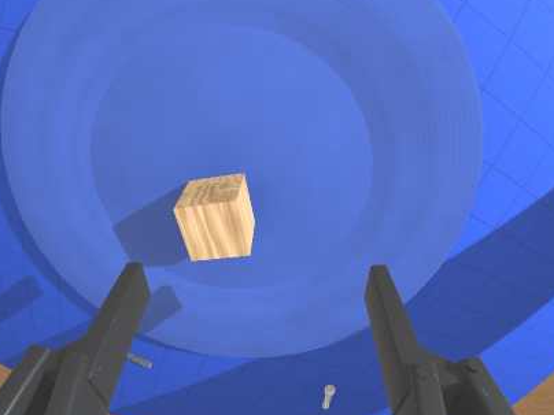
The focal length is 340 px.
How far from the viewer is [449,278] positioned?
0.205m

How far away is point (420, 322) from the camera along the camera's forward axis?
226 millimetres

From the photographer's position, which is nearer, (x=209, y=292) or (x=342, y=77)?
(x=342, y=77)

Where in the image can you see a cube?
(215, 218)

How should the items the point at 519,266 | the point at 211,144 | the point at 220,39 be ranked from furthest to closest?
1. the point at 519,266
2. the point at 211,144
3. the point at 220,39

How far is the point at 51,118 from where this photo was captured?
0.146 meters

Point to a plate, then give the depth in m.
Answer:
(263,102), 0.150 m

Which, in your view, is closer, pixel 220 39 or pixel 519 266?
pixel 220 39

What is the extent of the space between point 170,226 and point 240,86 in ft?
0.282

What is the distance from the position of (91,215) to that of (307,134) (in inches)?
5.09

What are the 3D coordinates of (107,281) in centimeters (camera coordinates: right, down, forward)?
(-10.8, 4.6, 19.6)

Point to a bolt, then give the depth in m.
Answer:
(329,392), 0.260 m

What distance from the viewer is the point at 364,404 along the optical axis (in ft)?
0.945

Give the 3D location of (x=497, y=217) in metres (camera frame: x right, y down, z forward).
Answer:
(0.135, 0.005, 0.181)

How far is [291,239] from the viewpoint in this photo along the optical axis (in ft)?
0.611

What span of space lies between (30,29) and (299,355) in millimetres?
270

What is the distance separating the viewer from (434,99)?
137mm

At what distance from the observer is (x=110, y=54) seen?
0.135 metres

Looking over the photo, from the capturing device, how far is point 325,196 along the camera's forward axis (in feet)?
0.567

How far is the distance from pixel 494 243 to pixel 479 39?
0.128 m
